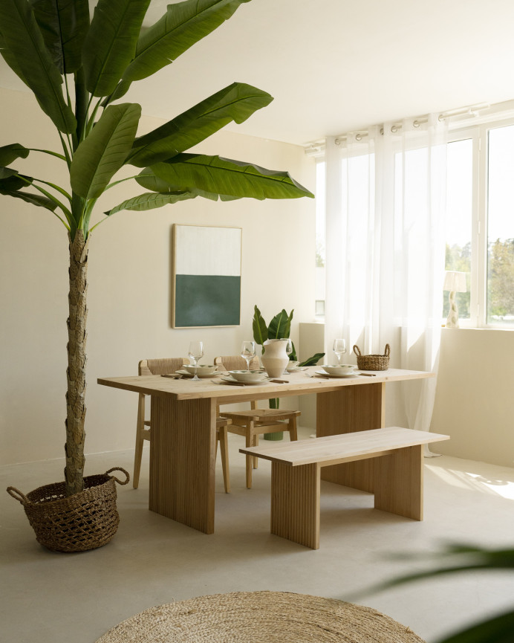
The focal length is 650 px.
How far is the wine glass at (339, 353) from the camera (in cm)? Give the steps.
Edges: (339, 338), (339, 365)
Actual size ≈ 16.1 cm
Size in the image = 365 - 338 = 27 px
Distance = focal length * actual size / size in the image = 650 * 16.1 / 27 = 387.6 cm
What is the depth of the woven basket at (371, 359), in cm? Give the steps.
Edges: (353, 350), (390, 350)
Actual size ≈ 23.7 cm
Size in the image = 390 - 353 = 37 px
Distance = focal length * actual size / size in the image = 650 * 23.7 / 37 = 416.4 cm
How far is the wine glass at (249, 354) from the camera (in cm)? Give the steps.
Edges: (249, 341), (247, 370)
Actual size ≈ 16.2 cm
Size in the image = sqrt((249 - 247)^2 + (370 - 341)^2) = 29 px
Distance = focal length * actual size / size in the image = 650 * 16.2 / 29 = 363.1 cm
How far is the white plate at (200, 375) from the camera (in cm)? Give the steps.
Edges: (176, 373), (218, 374)
Actual size ≈ 24.2 cm
Size in the image = sqrt((218 - 176)^2 + (374 - 373)^2) = 42 px
Distance = focal length * actual size / size in the image = 650 * 24.2 / 42 = 374.5 cm
